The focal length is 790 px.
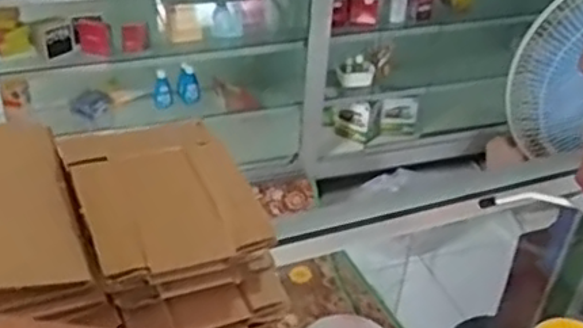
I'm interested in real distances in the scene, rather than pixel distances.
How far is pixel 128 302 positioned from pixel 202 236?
5.9 centimetres

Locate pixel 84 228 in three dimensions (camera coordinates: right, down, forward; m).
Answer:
(-0.119, 0.037, 0.449)

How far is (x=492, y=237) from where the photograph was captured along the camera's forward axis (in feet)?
6.15

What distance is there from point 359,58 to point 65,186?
1.71 meters

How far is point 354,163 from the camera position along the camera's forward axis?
2.27 m

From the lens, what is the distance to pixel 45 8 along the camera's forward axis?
1831 millimetres

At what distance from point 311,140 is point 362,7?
0.38m

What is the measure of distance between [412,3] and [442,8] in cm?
9.8

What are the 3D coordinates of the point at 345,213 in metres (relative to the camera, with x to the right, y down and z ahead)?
(0.146, 0.137, 2.158)

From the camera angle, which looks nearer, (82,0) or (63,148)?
(63,148)

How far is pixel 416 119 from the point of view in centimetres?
224.5

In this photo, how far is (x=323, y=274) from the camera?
1980 millimetres

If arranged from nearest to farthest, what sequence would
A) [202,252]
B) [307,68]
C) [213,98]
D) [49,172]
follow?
[202,252], [49,172], [307,68], [213,98]

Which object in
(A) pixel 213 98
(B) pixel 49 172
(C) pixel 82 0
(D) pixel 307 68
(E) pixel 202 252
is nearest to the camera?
(E) pixel 202 252

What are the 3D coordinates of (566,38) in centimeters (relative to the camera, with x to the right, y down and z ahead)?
(44.9, -20.3, 132.5)

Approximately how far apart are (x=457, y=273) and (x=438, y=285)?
2.81 inches

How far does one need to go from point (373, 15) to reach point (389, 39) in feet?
0.26

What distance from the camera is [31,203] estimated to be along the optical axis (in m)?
0.48

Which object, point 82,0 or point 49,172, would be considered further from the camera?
point 82,0

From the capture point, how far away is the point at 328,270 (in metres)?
1.99

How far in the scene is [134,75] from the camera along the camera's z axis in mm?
1984

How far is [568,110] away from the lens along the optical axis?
125.1cm

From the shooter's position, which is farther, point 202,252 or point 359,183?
point 359,183
